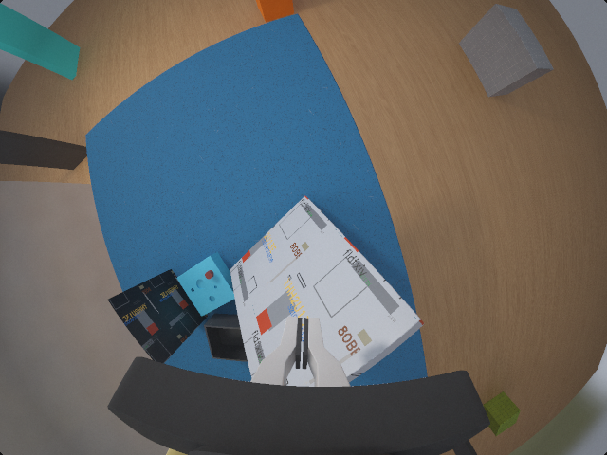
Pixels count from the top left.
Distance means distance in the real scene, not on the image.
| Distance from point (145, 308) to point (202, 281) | 10.2 centimetres |
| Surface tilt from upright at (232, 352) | 0 deg |
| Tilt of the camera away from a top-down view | 6 deg |
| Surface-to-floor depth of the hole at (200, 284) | 0.4 centimetres |
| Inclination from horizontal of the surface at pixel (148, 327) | 90 deg |
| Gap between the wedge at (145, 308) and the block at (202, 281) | 1.1 centimetres |
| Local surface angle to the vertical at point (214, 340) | 1 deg |
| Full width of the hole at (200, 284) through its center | 1.7 centimetres |
